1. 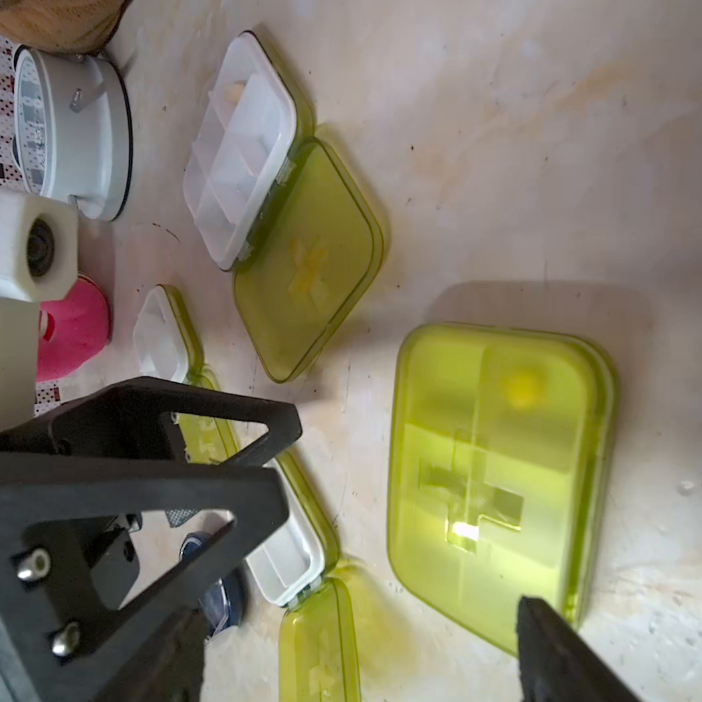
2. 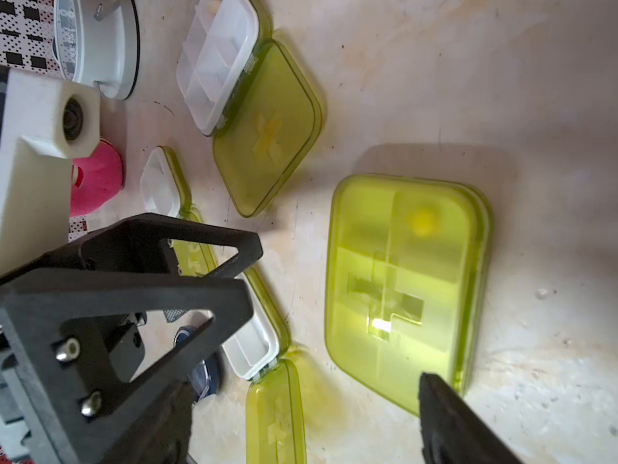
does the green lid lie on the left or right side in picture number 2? right
